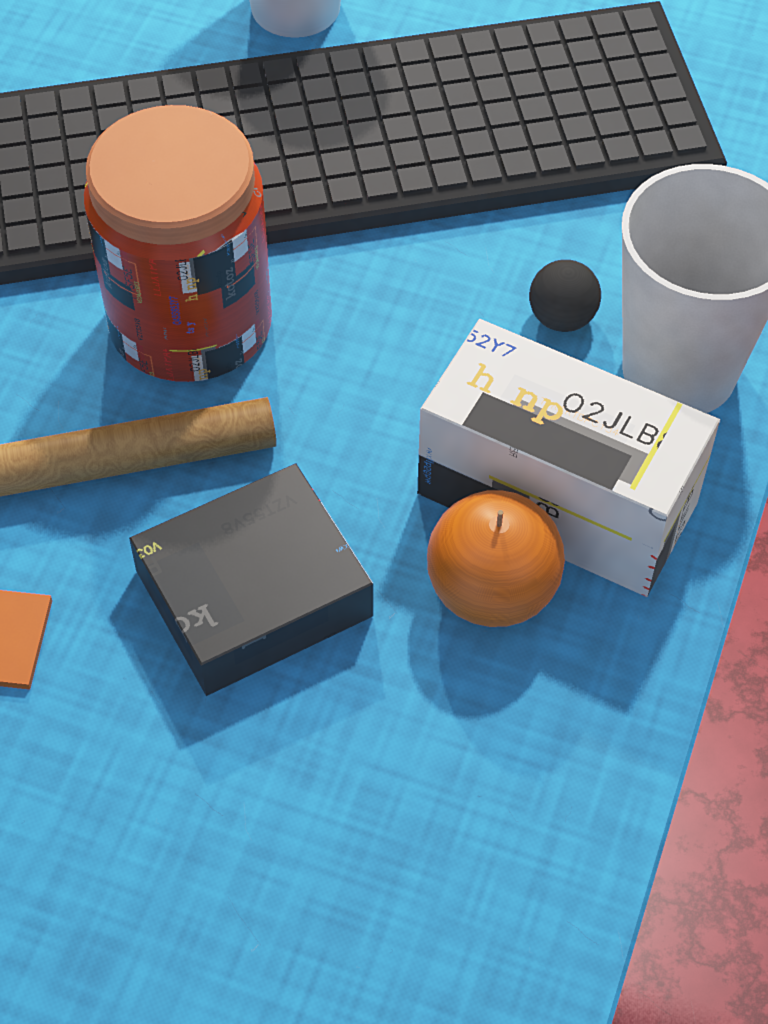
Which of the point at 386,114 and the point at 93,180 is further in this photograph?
the point at 386,114

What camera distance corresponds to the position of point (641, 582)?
33.37 inches

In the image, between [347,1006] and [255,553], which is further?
[255,553]

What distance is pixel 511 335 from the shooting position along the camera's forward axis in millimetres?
850

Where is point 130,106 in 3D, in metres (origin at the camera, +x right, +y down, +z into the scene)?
(-0.140, -0.224, 1.009)

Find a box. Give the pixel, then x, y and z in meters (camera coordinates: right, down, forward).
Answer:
(567,450), at (0.082, -0.027, 0.815)

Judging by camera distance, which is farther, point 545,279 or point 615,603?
point 545,279

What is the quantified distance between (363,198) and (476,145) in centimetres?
7.1

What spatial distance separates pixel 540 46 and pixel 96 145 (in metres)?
0.304

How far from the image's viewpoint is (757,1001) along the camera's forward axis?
1612 mm

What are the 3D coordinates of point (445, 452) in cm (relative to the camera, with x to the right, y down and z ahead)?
(2.8, -2.7, 84.5)

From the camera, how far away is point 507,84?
3.344 ft

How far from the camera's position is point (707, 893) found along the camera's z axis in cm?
166.6

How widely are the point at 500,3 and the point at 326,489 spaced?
357 millimetres

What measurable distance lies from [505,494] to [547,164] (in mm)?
241

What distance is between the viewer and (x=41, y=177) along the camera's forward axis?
3.201ft

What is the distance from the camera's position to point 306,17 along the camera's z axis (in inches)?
41.16

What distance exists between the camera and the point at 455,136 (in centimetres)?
99.7
